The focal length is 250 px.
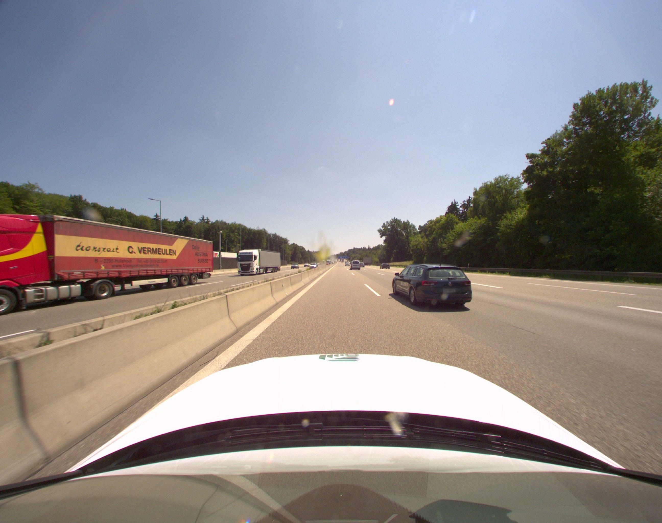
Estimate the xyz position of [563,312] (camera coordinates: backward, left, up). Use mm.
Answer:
(-7108, -6525, -1494)

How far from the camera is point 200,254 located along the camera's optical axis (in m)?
22.4

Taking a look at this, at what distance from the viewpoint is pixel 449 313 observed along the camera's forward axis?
281 inches

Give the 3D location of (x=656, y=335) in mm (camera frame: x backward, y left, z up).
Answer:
(-4849, -6283, -1468)

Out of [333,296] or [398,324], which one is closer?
[398,324]

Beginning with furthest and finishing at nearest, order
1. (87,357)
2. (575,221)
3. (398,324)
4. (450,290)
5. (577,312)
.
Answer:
(575,221), (577,312), (450,290), (398,324), (87,357)

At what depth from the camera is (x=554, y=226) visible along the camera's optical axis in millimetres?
27678

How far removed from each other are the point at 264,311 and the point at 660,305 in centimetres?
1260

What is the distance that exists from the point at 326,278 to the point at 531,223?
27.2 meters

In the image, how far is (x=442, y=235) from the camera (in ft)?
196

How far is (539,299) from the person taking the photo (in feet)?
31.0

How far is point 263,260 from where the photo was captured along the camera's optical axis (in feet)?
132

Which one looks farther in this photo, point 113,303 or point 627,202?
point 627,202

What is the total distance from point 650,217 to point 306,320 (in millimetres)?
30533

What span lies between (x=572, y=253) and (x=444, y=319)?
3015 cm

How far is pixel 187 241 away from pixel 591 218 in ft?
121

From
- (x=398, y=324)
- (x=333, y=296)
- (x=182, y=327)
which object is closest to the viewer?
(x=182, y=327)

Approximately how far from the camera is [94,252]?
41.8 ft

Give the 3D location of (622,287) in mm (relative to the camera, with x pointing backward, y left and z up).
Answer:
(-13287, -15394, -1463)

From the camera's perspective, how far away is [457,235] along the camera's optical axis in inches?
1878

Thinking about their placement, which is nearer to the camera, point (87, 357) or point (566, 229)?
point (87, 357)

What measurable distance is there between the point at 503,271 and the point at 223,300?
128ft

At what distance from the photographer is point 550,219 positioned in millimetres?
28318
